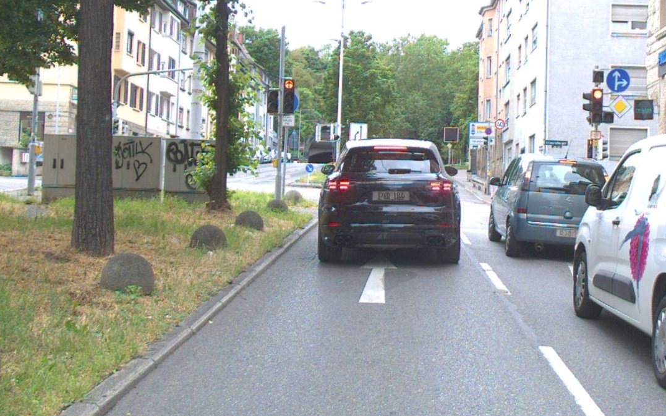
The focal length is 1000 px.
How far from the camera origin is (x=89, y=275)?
10.0 m

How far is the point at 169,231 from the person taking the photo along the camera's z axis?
14.5 meters

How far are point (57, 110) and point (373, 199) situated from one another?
46468 millimetres

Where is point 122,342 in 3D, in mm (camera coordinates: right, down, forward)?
(-1480, 904, 7301)

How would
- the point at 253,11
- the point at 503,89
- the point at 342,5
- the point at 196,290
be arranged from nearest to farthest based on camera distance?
the point at 196,290 → the point at 253,11 → the point at 342,5 → the point at 503,89

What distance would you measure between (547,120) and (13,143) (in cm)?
2953

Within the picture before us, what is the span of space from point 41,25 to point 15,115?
40399 millimetres

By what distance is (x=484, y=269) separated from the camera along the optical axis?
13293 millimetres

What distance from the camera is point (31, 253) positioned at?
35.3ft

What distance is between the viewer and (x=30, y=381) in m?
6.10

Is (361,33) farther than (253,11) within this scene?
Yes

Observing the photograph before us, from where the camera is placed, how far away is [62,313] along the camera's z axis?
8016 millimetres

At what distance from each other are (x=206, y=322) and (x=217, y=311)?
0.67m

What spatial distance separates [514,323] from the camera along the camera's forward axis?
9091 mm

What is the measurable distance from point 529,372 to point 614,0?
132ft

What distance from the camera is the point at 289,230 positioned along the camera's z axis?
17139 mm

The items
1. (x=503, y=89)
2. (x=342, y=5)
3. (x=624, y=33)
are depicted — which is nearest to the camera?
(x=624, y=33)

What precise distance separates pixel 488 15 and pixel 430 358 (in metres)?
68.1

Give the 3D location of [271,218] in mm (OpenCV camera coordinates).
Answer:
(-1169, 183, 19435)

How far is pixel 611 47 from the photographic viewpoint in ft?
145

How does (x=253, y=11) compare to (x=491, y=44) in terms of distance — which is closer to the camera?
(x=253, y=11)

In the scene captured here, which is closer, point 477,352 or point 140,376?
point 140,376

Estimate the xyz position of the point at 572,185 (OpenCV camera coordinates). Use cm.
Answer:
(368, -33, 1513)
